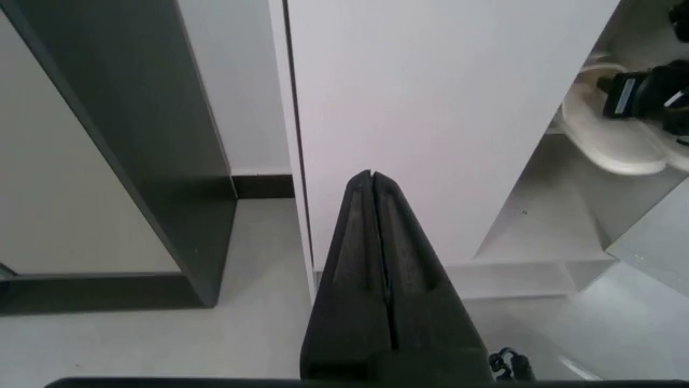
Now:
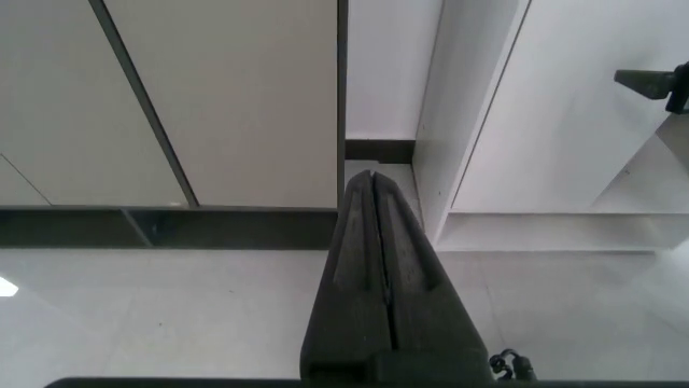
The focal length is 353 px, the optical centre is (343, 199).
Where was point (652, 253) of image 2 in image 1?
[563, 297]
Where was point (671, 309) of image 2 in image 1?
[578, 367]
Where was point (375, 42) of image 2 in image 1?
[226, 70]
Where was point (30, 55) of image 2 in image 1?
out of view
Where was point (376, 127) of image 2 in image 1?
[259, 161]
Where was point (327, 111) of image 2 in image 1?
[97, 176]
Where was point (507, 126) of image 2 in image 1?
[336, 182]
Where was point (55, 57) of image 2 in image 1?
out of view
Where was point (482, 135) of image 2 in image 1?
[311, 192]
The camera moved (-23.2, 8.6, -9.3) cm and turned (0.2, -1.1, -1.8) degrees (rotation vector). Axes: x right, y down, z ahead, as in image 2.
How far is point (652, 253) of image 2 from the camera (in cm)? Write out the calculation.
Same point in image 1: (563, 297)
Lens distortion: small
With the camera's turn undone = (563, 297) rotated by (-0.2, 1.1, 1.8) degrees = (569, 307)
Parallax in x = 569 - 652 = -83 px
Pixels from centre = 569 - 343 = 226 px
Depth = (focal length × move right - pixels from centre × move ahead) / parallax = (353 × (-23.2) - 226 × (-9.3)) / (-83) = (-8189.6 - (-2101.8)) / (-83) = -6087.8 / (-83) = 73.3 cm
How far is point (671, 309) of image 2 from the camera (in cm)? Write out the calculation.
Same point in image 1: (578, 367)
Lens distortion: small
With the camera's turn undone = (578, 367) rotated by (-0.2, 1.1, 1.8) degrees = (583, 378)
Parallax in x = 583 - 671 = -88 px
Pixels from centre = 583 - 343 = 240 px
Depth = (focal length × move right - pixels from centre × move ahead) / parallax = (353 × (-23.2) - 240 × (-9.3)) / (-88) = (-8189.6 - (-2232)) / (-88) = -5957.6 / (-88) = 67.7 cm
